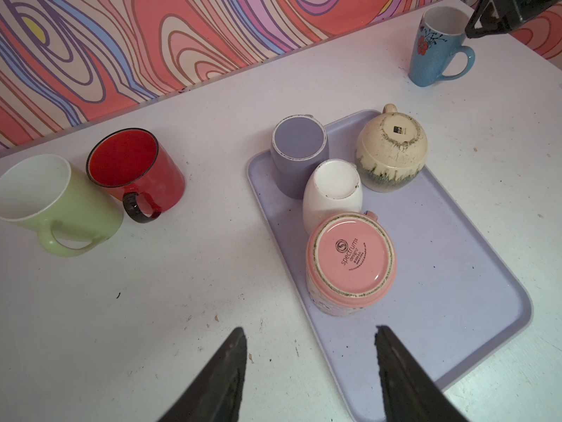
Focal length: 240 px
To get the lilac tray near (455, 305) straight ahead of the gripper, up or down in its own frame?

down

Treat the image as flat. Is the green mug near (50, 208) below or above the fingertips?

above

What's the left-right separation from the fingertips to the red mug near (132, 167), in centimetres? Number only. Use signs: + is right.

-26.7

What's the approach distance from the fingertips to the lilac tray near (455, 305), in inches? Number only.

6.2

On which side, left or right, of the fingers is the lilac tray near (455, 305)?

right

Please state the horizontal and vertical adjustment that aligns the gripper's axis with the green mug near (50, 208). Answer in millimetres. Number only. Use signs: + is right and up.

(-284, -29)

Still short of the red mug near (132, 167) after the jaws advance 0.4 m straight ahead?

no

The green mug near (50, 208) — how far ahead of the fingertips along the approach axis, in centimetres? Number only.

17.2

